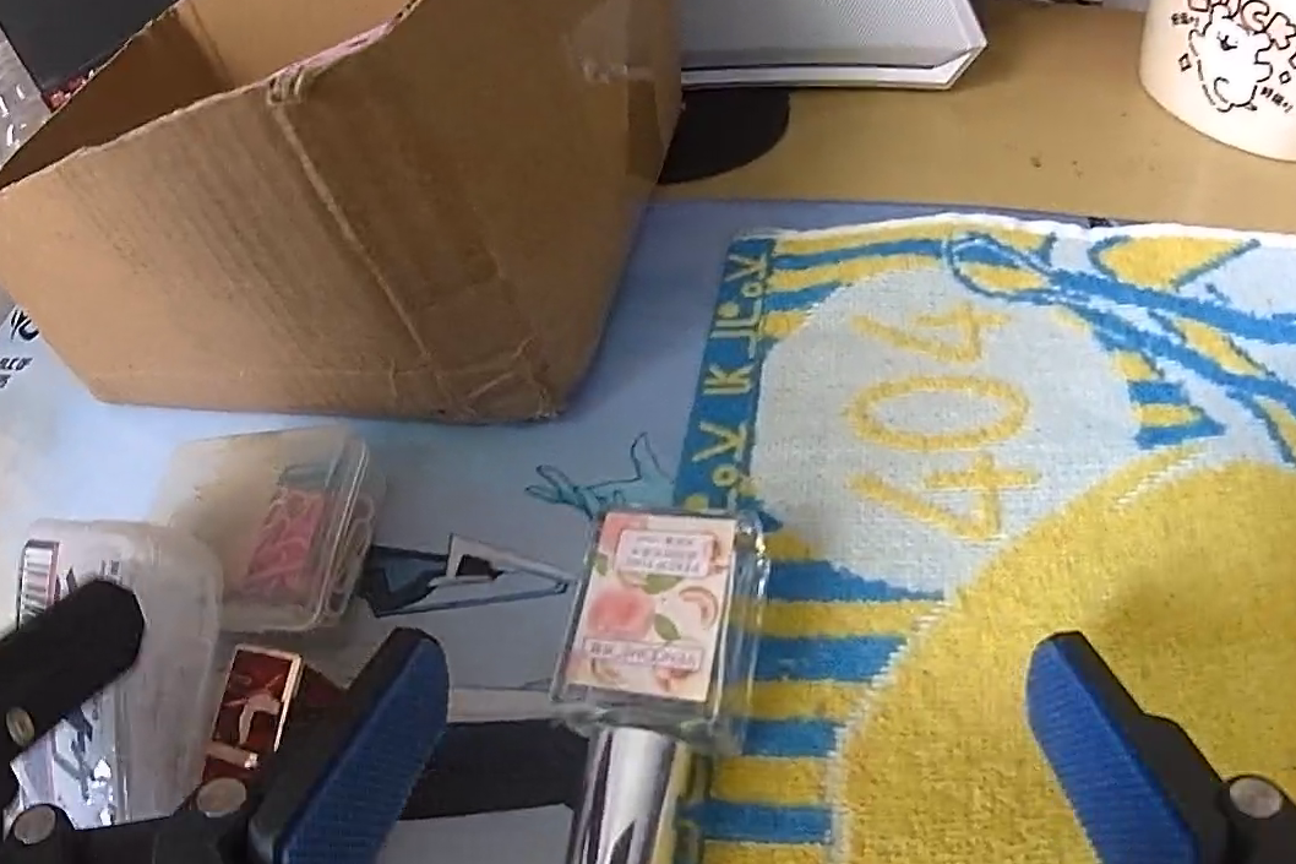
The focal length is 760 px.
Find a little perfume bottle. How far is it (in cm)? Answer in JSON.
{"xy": [654, 678], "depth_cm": 12.1}
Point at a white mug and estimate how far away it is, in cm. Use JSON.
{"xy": [1261, 26], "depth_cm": 19.5}
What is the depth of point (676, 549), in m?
0.14
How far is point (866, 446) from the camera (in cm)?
17.0
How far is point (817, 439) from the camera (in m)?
0.17
